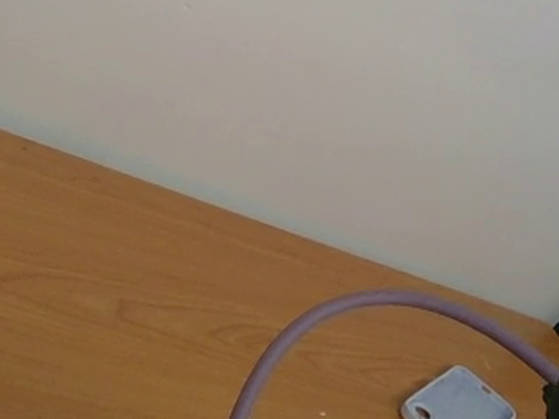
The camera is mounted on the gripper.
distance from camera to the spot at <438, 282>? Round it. 97cm
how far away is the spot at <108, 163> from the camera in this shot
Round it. 74cm
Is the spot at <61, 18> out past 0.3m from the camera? yes
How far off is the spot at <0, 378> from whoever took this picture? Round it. 47cm
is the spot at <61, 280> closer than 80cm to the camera yes
